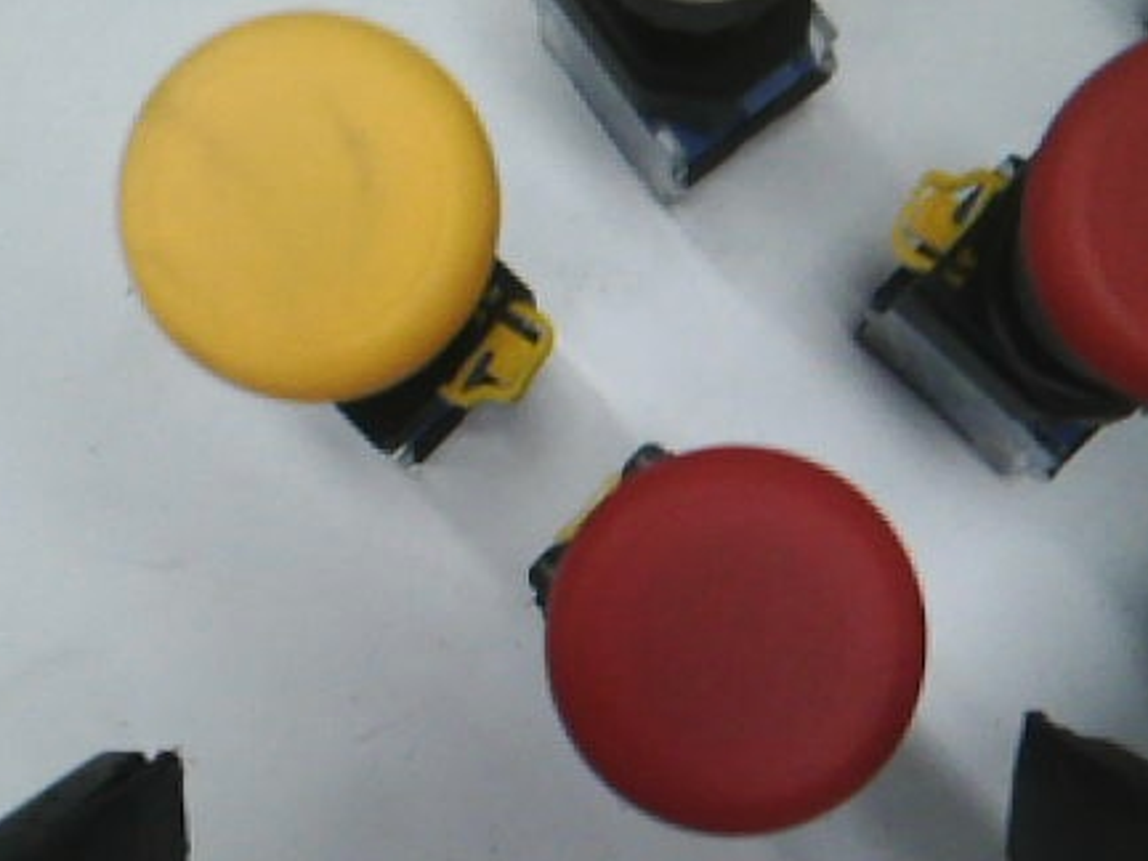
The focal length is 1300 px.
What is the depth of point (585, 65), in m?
0.190
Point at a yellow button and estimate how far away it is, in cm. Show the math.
Pixel: (309, 205)
Opposite edges: (310, 11), (310, 402)
Size in the image = 402 − 11 = 391 px
Actual size ≈ 3.9 cm
Depth = focal length × actual size ÷ size in the image = 1300 × 3.9 ÷ 391 = 13.0 cm
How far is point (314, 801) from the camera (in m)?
0.202
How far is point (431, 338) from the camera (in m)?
0.131
